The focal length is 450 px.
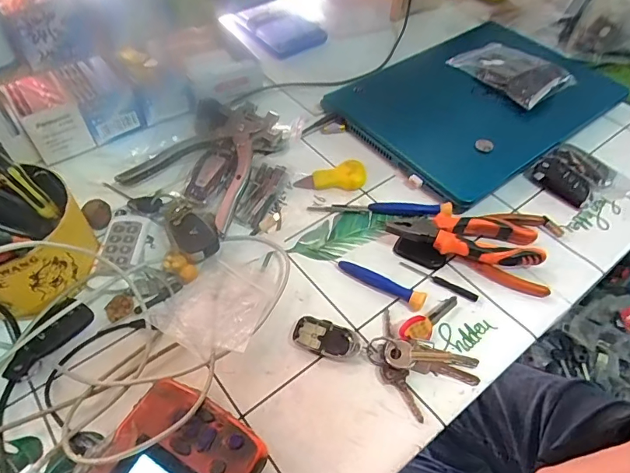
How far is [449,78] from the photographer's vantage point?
2.073 feet

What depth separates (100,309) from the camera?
1.309 ft

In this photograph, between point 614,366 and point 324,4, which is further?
point 614,366

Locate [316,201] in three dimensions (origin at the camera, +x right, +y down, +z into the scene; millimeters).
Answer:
(2, -38, 488)

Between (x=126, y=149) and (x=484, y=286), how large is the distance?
1.373ft

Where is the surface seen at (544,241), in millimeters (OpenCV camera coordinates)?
(232, 5, 453)

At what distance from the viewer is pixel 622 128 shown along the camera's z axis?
1.884ft

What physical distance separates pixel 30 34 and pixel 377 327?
41.6 cm

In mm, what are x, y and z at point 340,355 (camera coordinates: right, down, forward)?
(21, 99, 373)

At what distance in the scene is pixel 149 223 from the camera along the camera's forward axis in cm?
45.7

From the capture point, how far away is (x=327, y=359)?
37.8 cm

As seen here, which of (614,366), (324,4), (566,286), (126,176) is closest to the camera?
(566,286)

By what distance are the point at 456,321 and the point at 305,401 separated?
153 mm

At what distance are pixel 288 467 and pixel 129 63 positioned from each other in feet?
1.781

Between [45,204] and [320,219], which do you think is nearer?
[45,204]

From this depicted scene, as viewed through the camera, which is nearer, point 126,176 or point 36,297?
point 36,297

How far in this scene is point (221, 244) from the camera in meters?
0.437

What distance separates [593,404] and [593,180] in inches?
10.15

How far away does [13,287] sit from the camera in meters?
0.355

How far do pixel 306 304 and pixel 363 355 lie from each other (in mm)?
71

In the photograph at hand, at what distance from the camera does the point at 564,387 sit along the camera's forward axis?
0.542 m

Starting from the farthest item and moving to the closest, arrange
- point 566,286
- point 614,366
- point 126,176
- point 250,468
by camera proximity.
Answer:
point 614,366
point 126,176
point 566,286
point 250,468

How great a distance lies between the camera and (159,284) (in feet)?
1.352
